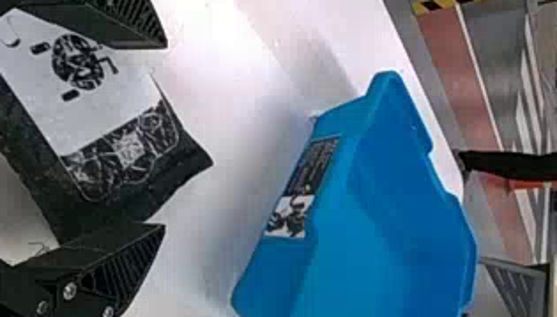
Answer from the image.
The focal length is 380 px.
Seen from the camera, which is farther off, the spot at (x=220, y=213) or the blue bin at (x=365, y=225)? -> blue bin at (x=365, y=225)
